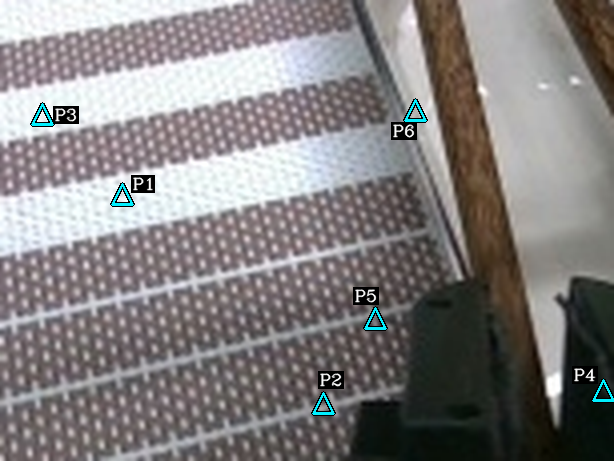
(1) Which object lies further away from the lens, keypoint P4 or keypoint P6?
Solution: keypoint P6
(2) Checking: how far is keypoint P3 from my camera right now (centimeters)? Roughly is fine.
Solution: 16
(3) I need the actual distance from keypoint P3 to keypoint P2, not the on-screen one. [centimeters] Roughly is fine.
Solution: 7
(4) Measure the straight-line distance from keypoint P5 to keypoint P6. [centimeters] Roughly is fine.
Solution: 4
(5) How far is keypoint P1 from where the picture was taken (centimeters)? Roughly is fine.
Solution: 15
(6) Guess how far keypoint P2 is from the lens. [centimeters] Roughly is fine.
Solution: 12
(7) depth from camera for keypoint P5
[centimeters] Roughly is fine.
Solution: 13
